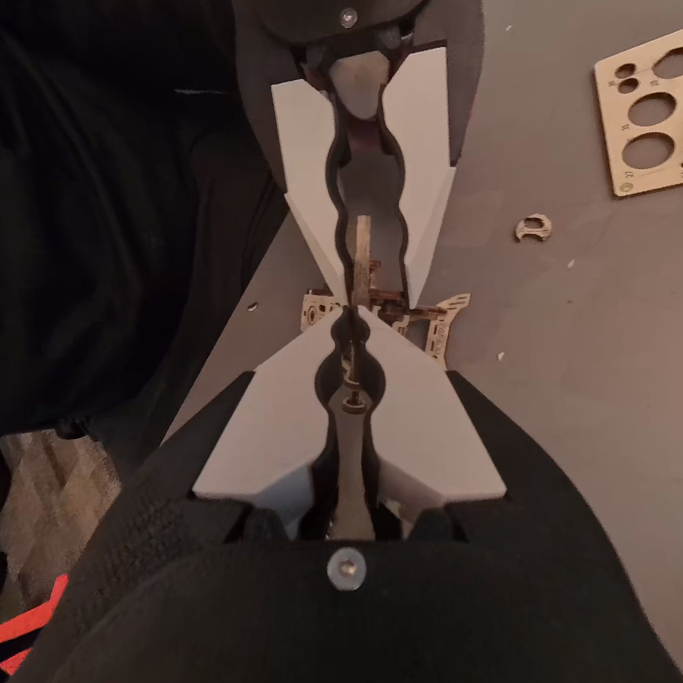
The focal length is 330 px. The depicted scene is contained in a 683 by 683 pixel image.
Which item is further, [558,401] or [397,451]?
[558,401]

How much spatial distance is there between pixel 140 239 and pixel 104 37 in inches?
5.70

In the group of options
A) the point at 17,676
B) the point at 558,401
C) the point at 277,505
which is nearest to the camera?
the point at 17,676

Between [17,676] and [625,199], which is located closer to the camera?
[17,676]

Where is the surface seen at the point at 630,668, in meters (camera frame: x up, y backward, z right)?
(-0.041, -0.040, 0.036)

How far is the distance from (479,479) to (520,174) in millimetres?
207

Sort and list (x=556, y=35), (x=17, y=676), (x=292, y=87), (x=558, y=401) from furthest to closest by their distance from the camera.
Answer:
(x=556, y=35), (x=558, y=401), (x=292, y=87), (x=17, y=676)

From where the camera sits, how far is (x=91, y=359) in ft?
0.900

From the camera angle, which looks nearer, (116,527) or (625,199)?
(116,527)

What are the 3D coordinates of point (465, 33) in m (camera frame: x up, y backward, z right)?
(0.111, -0.118, 0.045)

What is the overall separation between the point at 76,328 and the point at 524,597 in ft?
1.025

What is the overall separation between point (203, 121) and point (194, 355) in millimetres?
235

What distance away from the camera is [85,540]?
1.483m

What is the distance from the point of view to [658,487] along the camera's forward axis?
14.3 cm

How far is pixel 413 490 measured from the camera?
0.066 m

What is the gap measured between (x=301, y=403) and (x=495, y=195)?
196 millimetres

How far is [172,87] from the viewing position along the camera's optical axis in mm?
292

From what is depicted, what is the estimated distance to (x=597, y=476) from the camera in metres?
0.155

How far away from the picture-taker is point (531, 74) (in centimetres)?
21.1

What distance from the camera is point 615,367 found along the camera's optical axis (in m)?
0.160

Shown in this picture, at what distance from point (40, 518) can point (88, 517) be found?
440 millimetres

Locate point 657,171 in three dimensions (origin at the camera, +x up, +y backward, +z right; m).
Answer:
(0.087, -0.163, 0.162)

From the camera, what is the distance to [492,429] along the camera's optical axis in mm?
76
